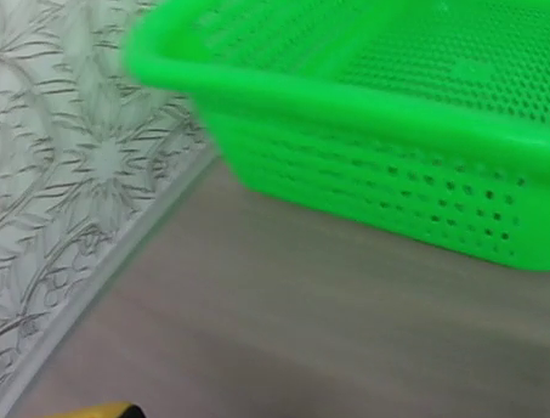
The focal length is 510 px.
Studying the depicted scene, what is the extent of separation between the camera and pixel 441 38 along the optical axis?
0.36m

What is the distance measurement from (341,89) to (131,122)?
0.21 m

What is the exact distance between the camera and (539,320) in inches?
7.32

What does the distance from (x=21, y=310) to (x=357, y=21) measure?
31.7 cm

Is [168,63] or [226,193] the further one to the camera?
[226,193]

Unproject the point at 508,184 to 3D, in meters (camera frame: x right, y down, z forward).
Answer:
(0.079, -0.009, 0.161)

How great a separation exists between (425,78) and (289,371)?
221 mm

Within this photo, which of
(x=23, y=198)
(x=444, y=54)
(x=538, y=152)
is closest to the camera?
(x=538, y=152)

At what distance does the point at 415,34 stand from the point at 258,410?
307mm

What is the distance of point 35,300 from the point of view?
29.1 cm

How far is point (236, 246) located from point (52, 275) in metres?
0.13

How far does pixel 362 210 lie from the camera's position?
237 mm

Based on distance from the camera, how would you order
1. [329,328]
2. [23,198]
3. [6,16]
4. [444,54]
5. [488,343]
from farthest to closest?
[444,54] → [23,198] → [6,16] → [329,328] → [488,343]

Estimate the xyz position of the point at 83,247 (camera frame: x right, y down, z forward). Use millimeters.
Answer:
(-126, 25, 314)

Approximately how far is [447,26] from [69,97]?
289 millimetres

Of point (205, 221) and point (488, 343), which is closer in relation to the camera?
point (488, 343)

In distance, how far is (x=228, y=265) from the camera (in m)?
0.24

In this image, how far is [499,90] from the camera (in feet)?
0.99

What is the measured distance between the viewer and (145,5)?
0.31m

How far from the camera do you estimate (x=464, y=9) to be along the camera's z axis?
0.39m

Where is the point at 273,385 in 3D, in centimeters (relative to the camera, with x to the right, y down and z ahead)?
(-0.2, 6.9, 19.2)

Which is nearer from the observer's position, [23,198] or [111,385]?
[111,385]

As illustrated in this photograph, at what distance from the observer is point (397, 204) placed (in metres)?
0.21
